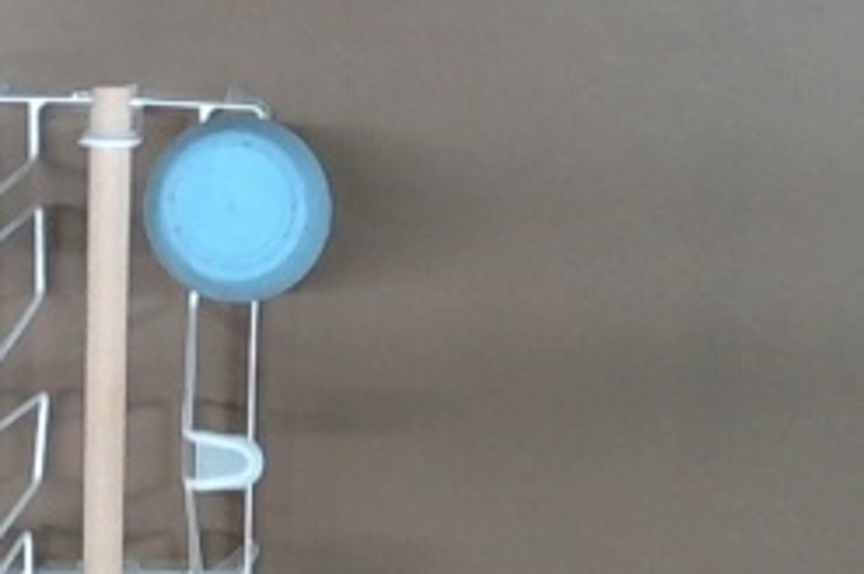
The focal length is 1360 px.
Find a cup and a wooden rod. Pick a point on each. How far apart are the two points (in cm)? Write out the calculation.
Cup: at (243, 211), depth ~ 47.0 cm
Wooden rod: at (103, 428), depth ~ 46.3 cm
Difference across the image ~ 8.8 cm
Depth difference = 47.0 - 46.3 = 0.7 cm
Distance = sqrt(difference across the image**2 + depth difference**2) = sqrt(8.8**2 + 0.7**2) = 8.8 cm
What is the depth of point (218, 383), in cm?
64.4
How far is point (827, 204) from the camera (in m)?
0.65
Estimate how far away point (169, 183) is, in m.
0.47
